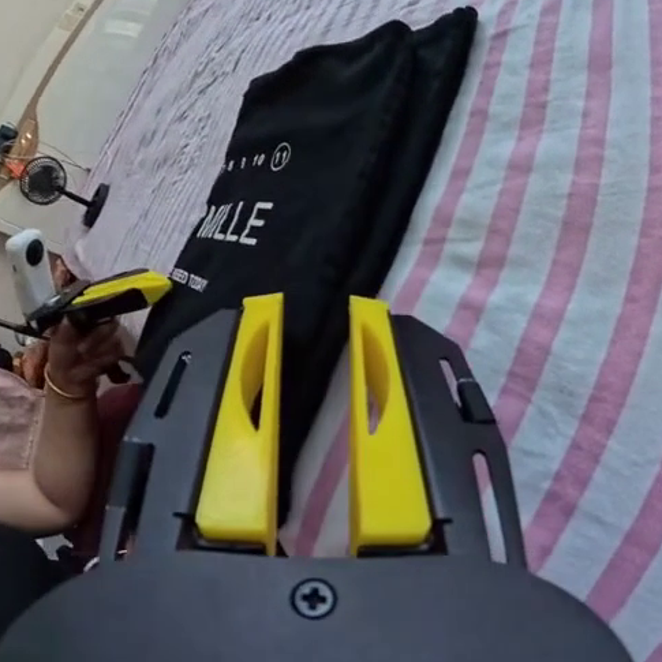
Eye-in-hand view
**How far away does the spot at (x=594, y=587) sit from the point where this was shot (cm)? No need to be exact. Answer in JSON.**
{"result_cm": 12}

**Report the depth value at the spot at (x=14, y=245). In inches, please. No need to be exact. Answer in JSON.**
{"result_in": 13}

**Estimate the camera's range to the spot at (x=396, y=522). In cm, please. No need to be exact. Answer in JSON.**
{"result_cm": 6}

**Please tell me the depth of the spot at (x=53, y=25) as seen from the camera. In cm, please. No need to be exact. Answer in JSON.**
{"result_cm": 133}

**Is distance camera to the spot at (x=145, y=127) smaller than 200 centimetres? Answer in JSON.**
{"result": true}

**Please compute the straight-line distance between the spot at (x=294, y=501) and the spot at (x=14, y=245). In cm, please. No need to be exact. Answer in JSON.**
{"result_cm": 41}

